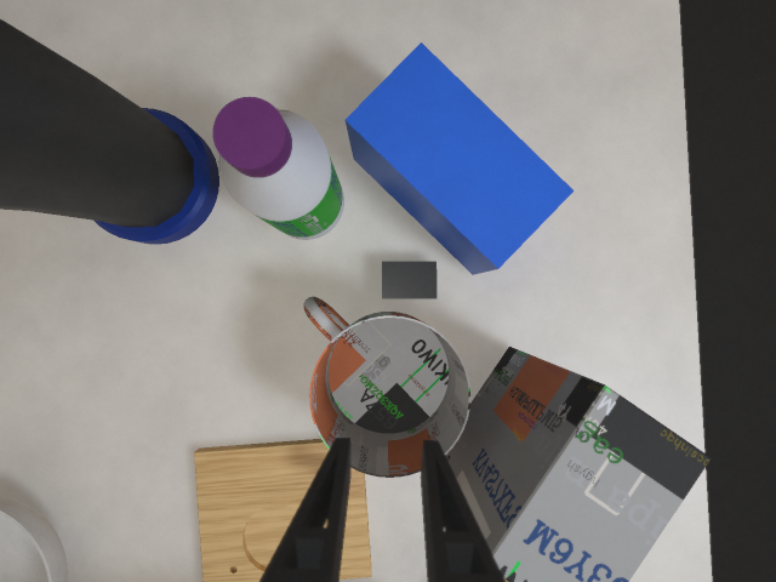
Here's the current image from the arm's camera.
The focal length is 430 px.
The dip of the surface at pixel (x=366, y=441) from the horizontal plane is 90°.
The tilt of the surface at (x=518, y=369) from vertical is 0°.
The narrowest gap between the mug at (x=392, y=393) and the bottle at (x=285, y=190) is 1.6 in.
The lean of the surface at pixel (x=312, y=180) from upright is 29°.
